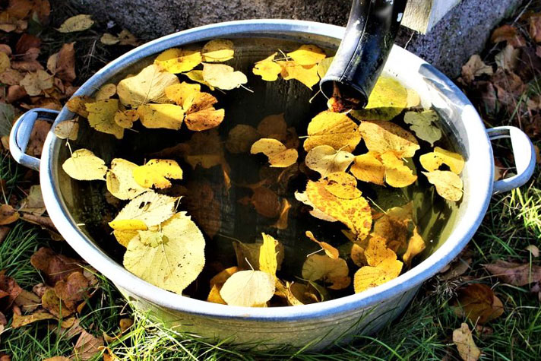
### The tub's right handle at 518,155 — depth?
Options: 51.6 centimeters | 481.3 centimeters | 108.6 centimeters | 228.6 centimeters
108.6 centimeters

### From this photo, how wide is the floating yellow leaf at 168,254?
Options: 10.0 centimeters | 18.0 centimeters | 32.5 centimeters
10.0 centimeters

